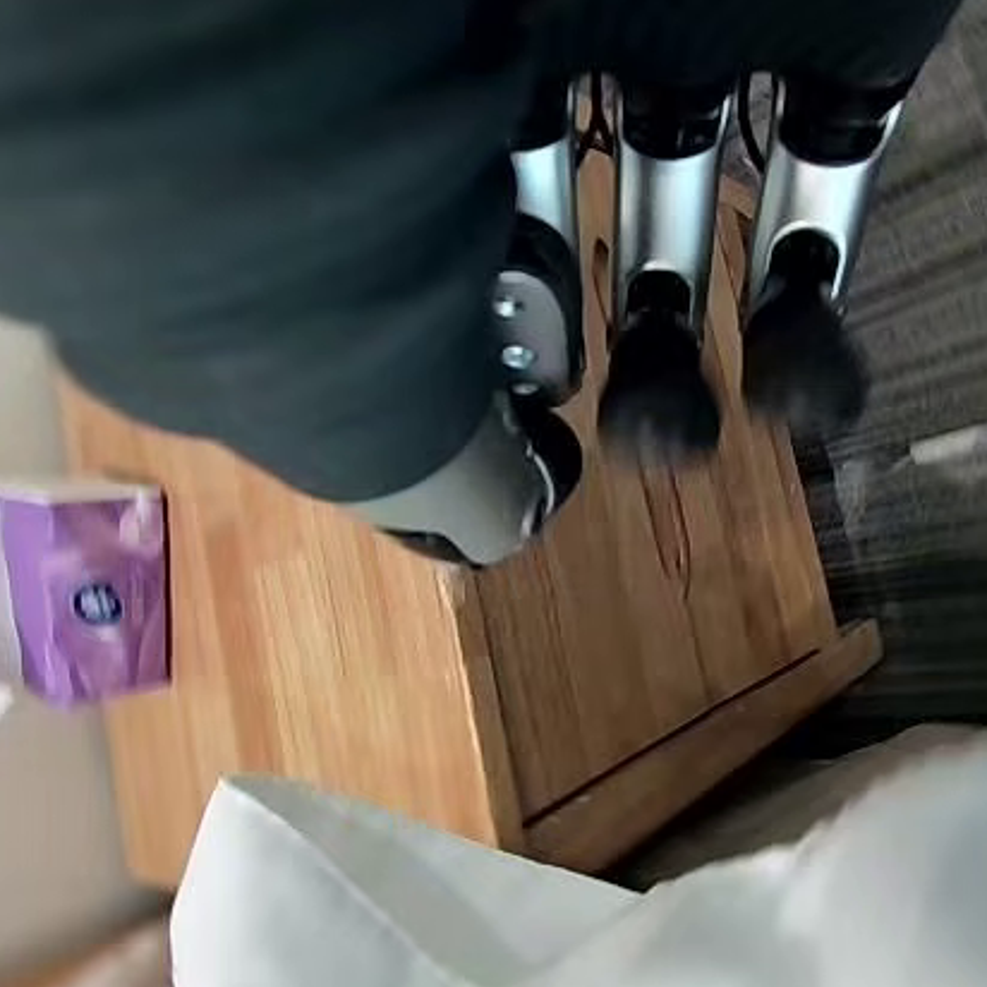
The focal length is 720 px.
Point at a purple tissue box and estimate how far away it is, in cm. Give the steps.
Position in the image: (82, 542)
Opposite edges: (76, 482), (85, 702)
Size in pixels = √((85 - 76)² + (702 - 482)²) = 220 px
Physical size ≈ 12.1 cm
Distance from the camera = focal length · physical size / size in pixels = 720 · 12.1 / 220 = 39.6 cm
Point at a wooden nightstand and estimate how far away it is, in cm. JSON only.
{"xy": [547, 703], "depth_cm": 36.3}
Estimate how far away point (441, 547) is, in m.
0.11
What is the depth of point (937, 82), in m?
0.63
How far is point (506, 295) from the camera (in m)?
0.11
